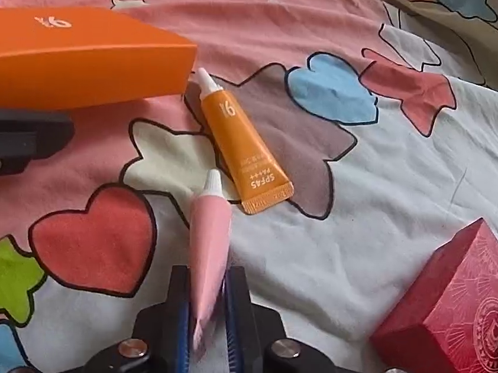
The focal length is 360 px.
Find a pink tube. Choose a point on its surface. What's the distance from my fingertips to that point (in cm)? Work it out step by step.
Where the fingertips would meet: at (210, 286), depth: about 12.9 cm
Pink tube: at (211, 215), depth: about 12.7 cm
Ahead = object depth - fingertip depth = 12.7 - 12.9 = -0.2 cm
Right of the fingertips: about 0.0 cm
Down from the fingertips: about -2.6 cm
Distance = sqrt(ahead^2 + right^2 + down^2) = sqrt((-0.2)^2 + 0.0^2 + (-2.6)^2) = 2.6 cm
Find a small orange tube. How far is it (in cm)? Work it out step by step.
Location: (264, 183)
Edge pixels: (223, 89), (271, 206)
Size in pixels = sqrt((271 - 223)^2 + (206 - 89)^2) = 126 px
True size: about 5.7 cm
Distance from the camera = focal length * true size / size in pixels = 360 * 5.7 / 126 = 16.3 cm
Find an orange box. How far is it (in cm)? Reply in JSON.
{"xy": [44, 58], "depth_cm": 9.7}
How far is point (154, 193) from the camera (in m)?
0.143
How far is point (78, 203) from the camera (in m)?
0.136
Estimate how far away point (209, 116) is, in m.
0.161
